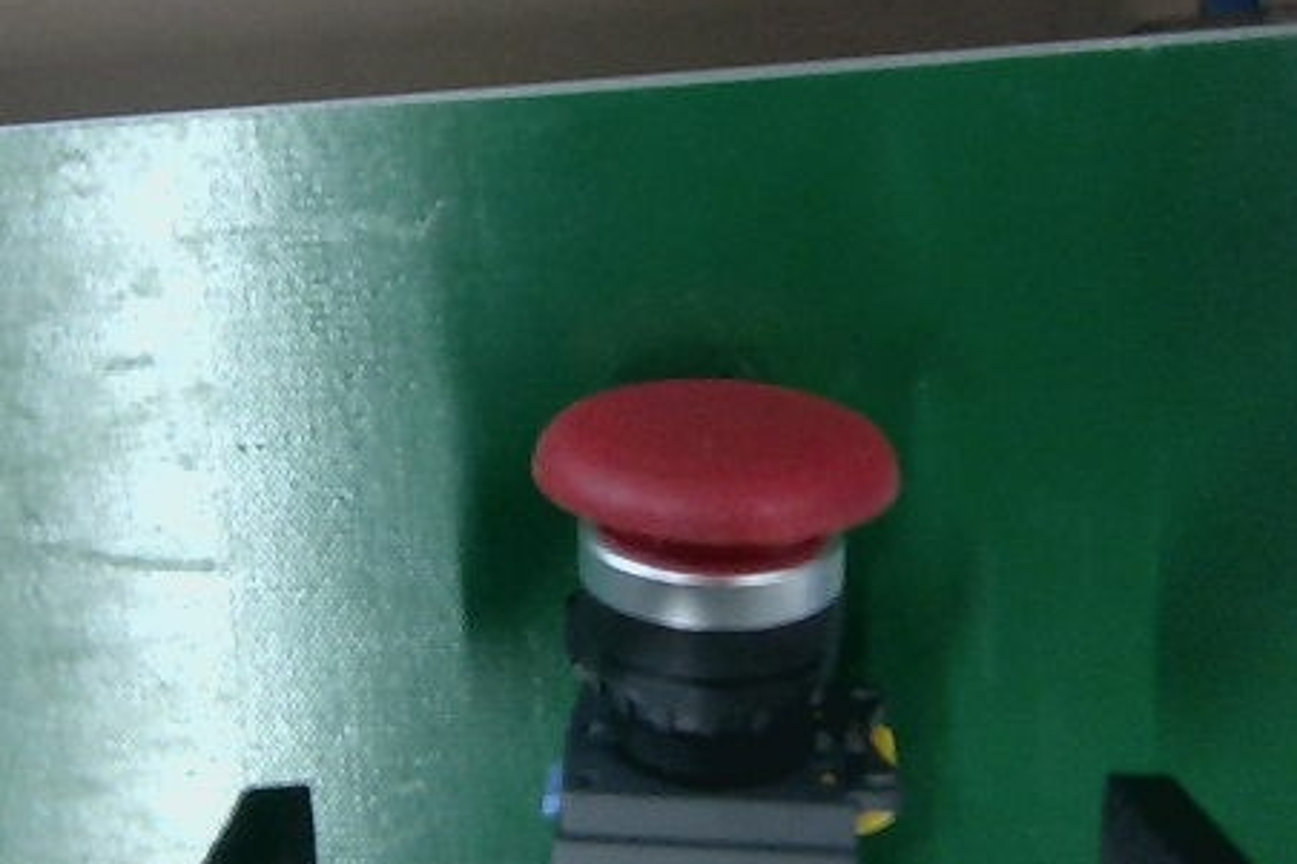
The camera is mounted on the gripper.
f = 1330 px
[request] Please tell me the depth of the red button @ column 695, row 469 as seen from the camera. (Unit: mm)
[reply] 147
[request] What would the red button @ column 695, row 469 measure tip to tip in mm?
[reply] 42
